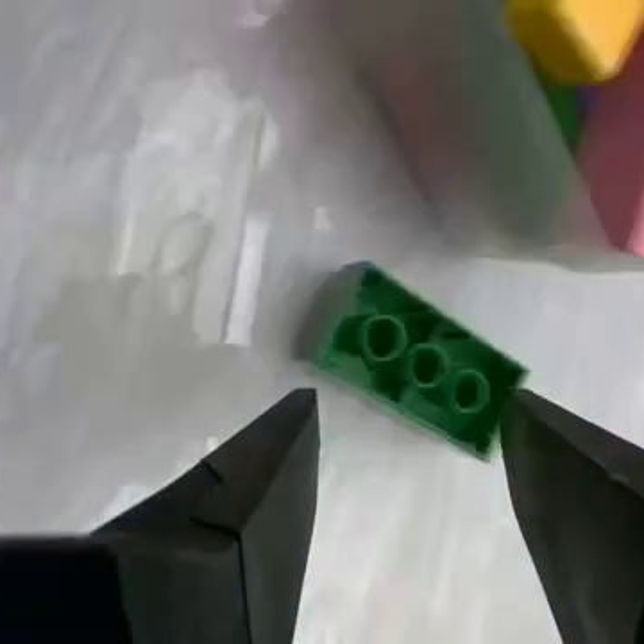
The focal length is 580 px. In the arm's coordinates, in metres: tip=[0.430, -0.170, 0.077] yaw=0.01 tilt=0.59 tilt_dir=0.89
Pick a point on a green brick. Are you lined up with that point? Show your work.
Green brick: pixel (414, 364)
Going straight down, the gripper lands at: (284, 403)
Offset right in the image ≈ 0.032 m
Offset up in the image ≈ 0.012 m
Image right, in the arm's axes = (cos(yaw), sin(yaw)) = (cos(0.01), sin(0.01)) = (1.000, 0.010)
Image up, in the arm's axes = (-sin(yaw), cos(yaw)) = (-0.010, 1.000)
Move = offset right × image right + offset up × image up = 0.032 × (1.000, 0.010) + 0.012 × (-0.010, 1.000) = (0.032, 0.012) m
Goal = tip + move = (0.430, -0.170) + (0.032, 0.012) = (0.462, -0.158) m
Distance to move = √(0.032² + 0.012²) = 0.034 m
Lined up (within 0.02 m)? 0.034 ≥ 0.02, so no
